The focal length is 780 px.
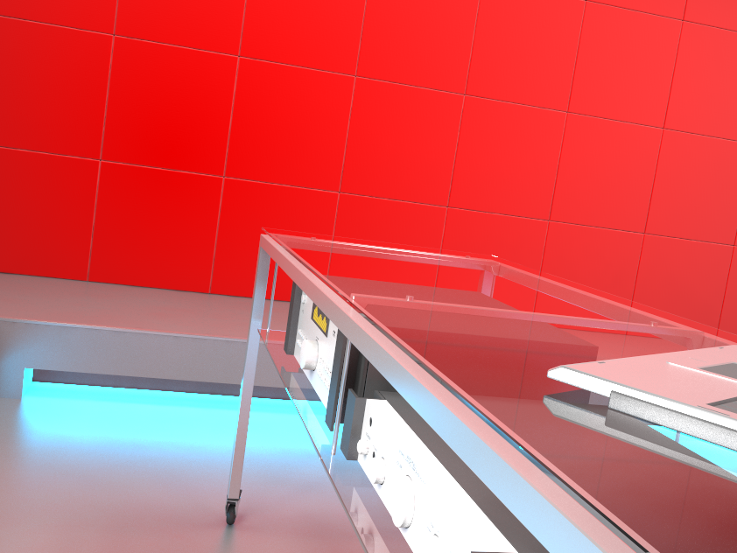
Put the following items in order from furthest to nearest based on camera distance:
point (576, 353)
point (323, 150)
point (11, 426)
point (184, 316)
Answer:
point (323, 150) > point (184, 316) > point (11, 426) > point (576, 353)

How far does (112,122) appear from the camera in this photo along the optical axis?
10.1 feet

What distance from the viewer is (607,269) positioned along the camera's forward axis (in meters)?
3.73

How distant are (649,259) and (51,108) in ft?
9.11

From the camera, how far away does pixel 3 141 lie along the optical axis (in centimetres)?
299

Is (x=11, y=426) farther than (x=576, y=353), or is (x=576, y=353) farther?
(x=11, y=426)

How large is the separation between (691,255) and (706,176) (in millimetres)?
384

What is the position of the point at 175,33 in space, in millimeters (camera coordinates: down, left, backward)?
(-981, 779, -3079)

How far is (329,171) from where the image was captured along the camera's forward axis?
10.9 ft

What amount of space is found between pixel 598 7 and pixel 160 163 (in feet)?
6.77

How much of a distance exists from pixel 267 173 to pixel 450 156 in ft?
2.69

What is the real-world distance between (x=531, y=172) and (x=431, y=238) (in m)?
0.56

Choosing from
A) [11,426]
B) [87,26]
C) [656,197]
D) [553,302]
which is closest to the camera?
[553,302]

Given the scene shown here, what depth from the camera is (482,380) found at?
0.59 metres

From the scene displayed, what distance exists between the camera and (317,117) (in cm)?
328

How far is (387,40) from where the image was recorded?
330cm

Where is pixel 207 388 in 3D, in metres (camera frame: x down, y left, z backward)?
(0.39, 0.57, -2.73)

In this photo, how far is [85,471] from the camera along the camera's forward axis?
1950 millimetres

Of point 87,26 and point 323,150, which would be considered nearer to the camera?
point 87,26

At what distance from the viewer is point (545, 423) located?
1.65 ft

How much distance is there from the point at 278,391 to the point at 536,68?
6.08 feet

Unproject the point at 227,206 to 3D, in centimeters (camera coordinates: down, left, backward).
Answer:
(-30, 60, -324)
